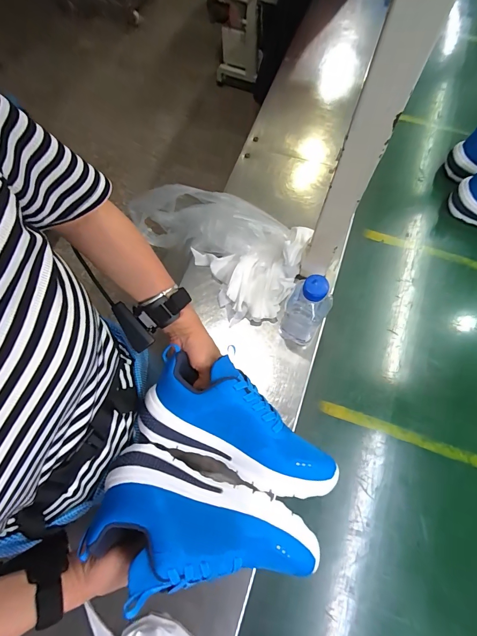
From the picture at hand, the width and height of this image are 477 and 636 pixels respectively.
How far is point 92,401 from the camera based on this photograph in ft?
1.02

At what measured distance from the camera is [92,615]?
430 mm

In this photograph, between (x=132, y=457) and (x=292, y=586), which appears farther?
(x=292, y=586)

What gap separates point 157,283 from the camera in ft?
1.31

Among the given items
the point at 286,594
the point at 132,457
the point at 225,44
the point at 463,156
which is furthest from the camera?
the point at 225,44

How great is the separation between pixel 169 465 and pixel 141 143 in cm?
182.4

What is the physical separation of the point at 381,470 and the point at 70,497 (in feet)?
1.42

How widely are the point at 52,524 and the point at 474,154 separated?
0.91 m

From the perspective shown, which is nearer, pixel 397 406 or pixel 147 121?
pixel 397 406

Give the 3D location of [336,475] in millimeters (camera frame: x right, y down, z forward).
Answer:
(115, 186, 385)

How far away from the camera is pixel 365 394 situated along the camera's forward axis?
1.782 ft

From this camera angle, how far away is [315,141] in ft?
2.36

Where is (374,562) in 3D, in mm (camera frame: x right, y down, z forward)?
(193, 345, 462)

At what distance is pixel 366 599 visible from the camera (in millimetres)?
450

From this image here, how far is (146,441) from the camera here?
15.70 inches

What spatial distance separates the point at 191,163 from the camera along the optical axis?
66.40 inches

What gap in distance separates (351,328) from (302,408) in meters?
0.17

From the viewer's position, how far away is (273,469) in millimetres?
372

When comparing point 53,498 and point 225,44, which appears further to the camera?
point 225,44

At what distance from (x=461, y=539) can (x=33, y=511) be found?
0.56m

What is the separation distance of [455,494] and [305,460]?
28.7 cm

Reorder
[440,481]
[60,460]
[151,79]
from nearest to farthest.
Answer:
[60,460] → [440,481] → [151,79]

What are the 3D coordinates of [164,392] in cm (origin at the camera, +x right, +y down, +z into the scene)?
(-9.2, 9.2, 40.5)
